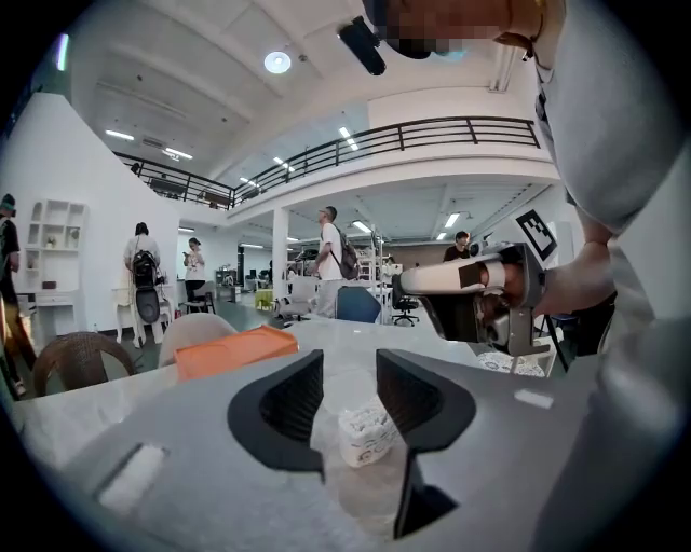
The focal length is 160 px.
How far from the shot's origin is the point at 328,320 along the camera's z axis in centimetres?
73.0

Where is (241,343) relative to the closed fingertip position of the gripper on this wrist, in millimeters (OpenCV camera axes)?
(-250, 112, 200)

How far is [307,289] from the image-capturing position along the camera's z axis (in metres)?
2.618

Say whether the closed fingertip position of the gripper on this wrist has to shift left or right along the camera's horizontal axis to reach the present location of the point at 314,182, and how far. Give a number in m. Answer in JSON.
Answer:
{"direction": "left", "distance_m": 0.647}

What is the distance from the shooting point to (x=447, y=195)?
281.1 centimetres

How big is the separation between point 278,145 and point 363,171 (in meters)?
4.879

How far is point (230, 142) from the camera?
4.376 meters

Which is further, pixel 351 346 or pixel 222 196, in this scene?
pixel 222 196

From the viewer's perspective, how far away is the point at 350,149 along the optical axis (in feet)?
9.504

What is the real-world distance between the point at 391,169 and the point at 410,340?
8.579 feet

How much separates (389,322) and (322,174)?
3.398 m

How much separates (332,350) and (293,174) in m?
4.176

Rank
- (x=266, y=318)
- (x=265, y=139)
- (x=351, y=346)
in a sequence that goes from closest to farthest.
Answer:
1. (x=351, y=346)
2. (x=266, y=318)
3. (x=265, y=139)

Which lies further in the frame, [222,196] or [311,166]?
[222,196]

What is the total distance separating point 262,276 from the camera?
6.026 meters

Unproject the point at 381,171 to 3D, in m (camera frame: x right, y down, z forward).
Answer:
(0.528, -1.590, 2.366)

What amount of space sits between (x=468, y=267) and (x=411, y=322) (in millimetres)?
3670

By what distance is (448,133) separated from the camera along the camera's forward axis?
2.114 metres

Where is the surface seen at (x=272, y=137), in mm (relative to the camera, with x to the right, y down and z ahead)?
(-2207, -3861, 3683)

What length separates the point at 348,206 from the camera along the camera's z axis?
12.997ft

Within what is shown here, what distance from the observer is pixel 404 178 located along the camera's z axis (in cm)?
223.8

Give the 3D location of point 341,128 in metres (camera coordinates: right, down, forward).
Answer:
(-0.234, -4.645, 4.336)

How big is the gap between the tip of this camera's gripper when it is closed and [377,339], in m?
0.468

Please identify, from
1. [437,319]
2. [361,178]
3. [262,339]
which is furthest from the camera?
[361,178]

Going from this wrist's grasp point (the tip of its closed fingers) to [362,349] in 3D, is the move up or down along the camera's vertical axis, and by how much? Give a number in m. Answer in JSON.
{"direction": "down", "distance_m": 0.185}

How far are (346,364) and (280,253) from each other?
3.249 metres

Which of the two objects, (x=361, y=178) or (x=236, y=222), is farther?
(x=236, y=222)
